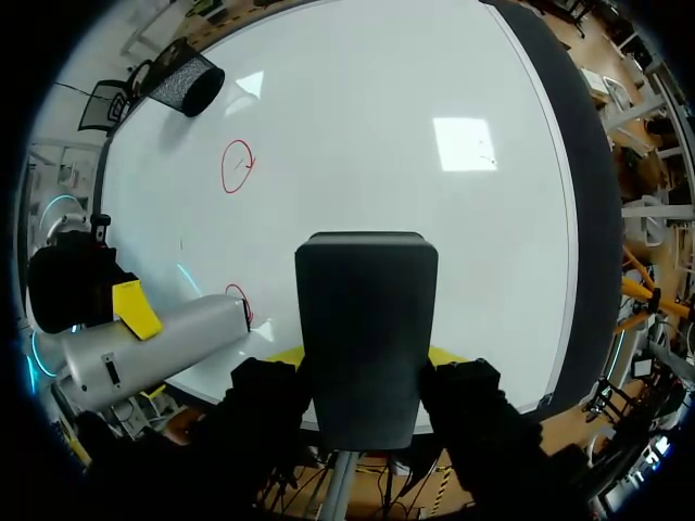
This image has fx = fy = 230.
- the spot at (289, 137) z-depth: 189 millimeters
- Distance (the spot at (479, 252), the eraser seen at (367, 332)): 140 millimeters
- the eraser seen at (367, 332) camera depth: 83 millimeters
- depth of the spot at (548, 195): 160 millimeters
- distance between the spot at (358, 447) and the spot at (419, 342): 78 millimeters
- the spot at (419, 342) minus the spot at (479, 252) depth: -92 millimeters
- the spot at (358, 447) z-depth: 97 millimeters
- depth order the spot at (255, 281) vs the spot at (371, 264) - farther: the spot at (255, 281)
